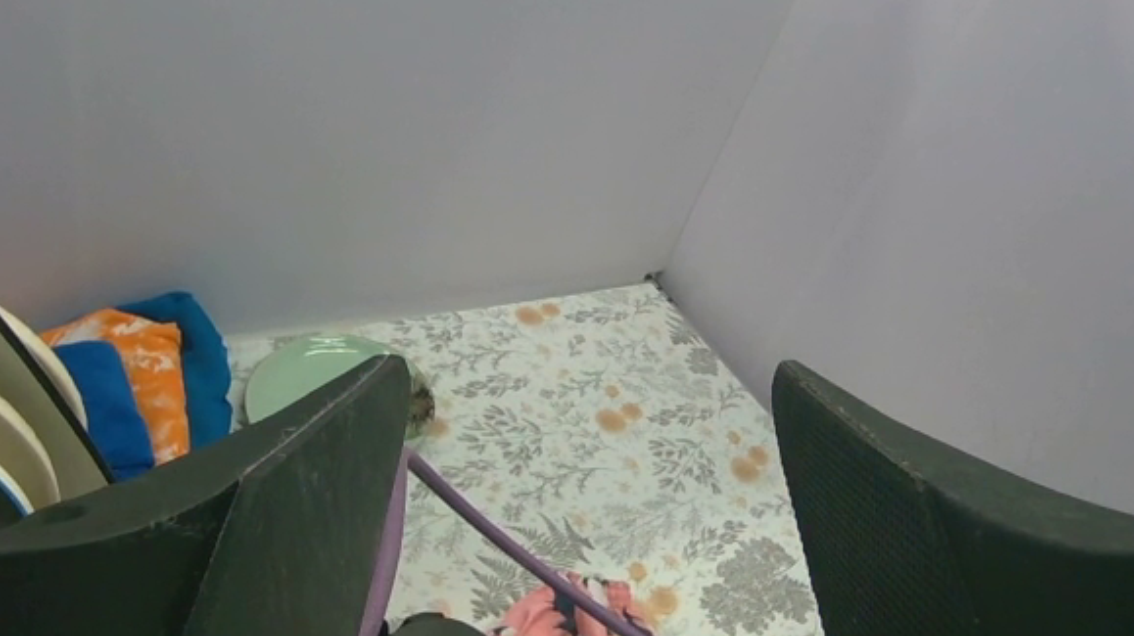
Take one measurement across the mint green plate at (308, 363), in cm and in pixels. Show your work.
True span ≈ 15.1 cm
Opposite edges: (246, 396), (360, 336)
Span in the image = √((360 − 246)² + (396 − 336)²) = 129 px
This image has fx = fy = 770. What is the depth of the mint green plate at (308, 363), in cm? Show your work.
Depth = focal length × true span ÷ span in the image = 770 × 15.1 ÷ 129 = 90.1 cm
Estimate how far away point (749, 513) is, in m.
0.918
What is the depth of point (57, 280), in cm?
74.2
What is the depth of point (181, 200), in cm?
75.7
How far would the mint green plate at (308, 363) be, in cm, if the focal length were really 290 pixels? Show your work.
Depth = focal length × true span ÷ span in the image = 290 × 15.1 ÷ 129 = 33.9 cm
